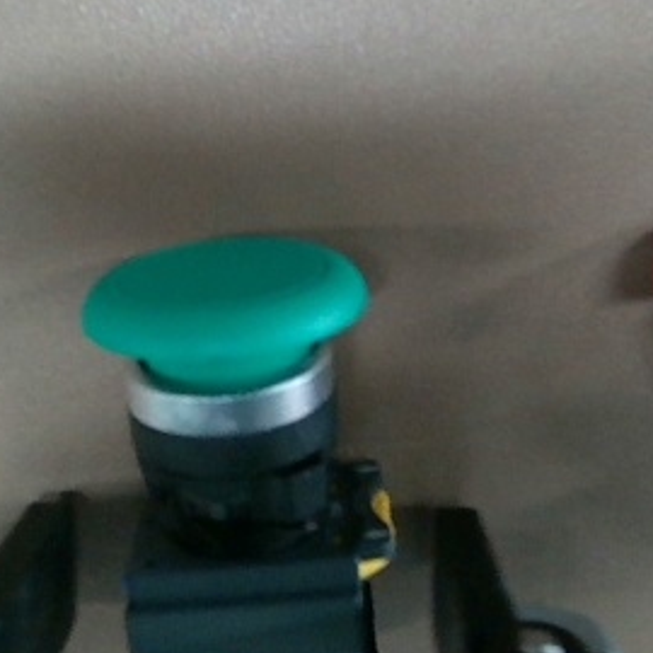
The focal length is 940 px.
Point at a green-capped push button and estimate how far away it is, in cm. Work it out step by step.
Pixel: (221, 313)
Edge pixels: (83, 315), (359, 315)
Span in the image = 359 - 83 = 276 px
Physical span ≈ 3.8 cm
Distance from the camera = focal length × physical span / span in the image = 940 × 3.8 / 276 = 12.9 cm
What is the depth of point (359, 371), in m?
0.151
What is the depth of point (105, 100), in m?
0.142
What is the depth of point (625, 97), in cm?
14.4
